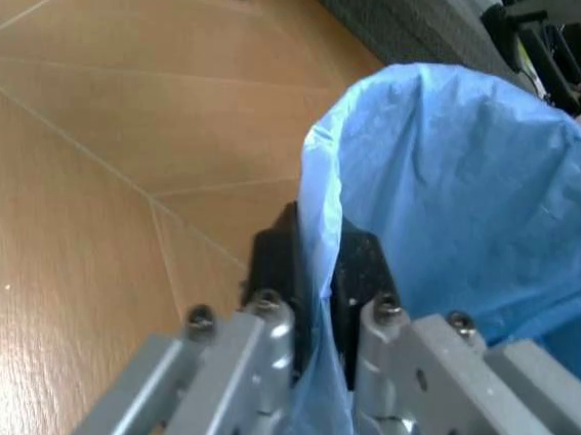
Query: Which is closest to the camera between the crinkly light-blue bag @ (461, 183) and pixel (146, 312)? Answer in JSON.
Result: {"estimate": "crinkly light-blue bag @ (461, 183)"}
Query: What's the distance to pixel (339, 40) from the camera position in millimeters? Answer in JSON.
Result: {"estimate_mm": 713}
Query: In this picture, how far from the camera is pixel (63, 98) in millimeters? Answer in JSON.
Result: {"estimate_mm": 328}
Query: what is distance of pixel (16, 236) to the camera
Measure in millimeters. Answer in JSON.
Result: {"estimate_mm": 257}
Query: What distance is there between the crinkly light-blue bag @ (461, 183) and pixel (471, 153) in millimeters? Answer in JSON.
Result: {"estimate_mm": 14}
